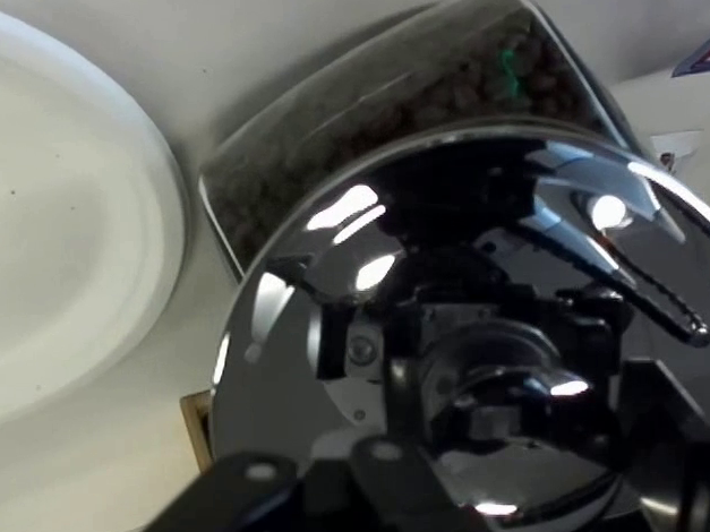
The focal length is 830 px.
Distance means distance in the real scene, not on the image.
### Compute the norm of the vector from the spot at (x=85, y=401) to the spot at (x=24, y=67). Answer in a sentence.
The spot at (x=85, y=401) and the spot at (x=24, y=67) are 0.21 m apart.

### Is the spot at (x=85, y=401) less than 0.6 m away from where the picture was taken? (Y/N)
Y.

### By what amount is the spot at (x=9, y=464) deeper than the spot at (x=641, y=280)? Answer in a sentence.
Relative to the spot at (x=641, y=280), the spot at (x=9, y=464) is further back by 0.27 m.

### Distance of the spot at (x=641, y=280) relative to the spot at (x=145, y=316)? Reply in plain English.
Straight-line distance, the spot at (x=145, y=316) to the spot at (x=641, y=280): 0.25 m.

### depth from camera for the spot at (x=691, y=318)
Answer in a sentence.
The spot at (x=691, y=318) has a depth from the camera of 0.18 m.

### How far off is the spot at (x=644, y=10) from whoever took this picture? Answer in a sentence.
The distance between the lens and the spot at (x=644, y=10) is 0.38 m.

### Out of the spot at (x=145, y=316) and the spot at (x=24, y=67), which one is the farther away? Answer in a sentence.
From the camera's viewpoint, the farther of the spot at (x=145, y=316) and the spot at (x=24, y=67) is the spot at (x=145, y=316).

